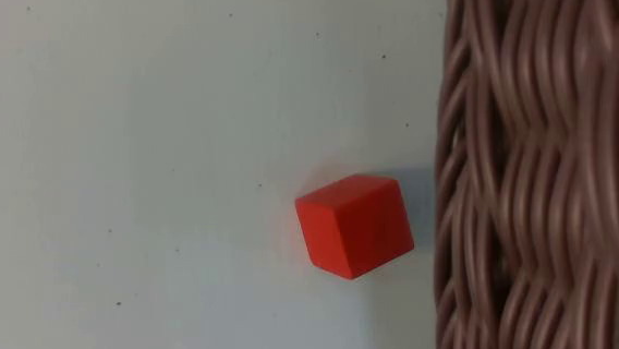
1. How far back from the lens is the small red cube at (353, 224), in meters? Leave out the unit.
0.24
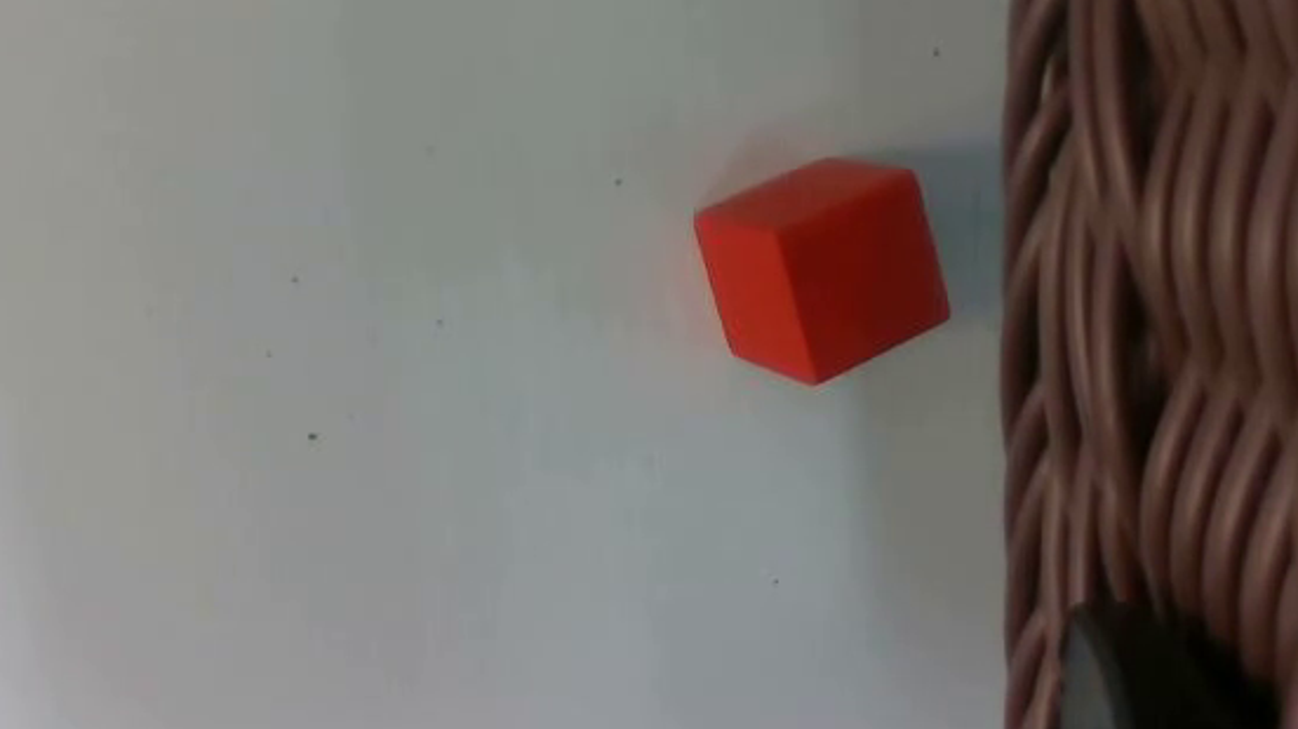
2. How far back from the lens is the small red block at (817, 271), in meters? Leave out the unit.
0.24
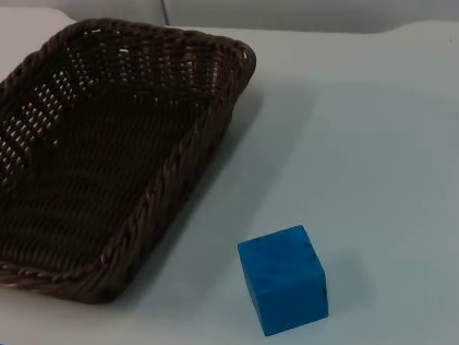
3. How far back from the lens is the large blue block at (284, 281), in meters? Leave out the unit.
0.44
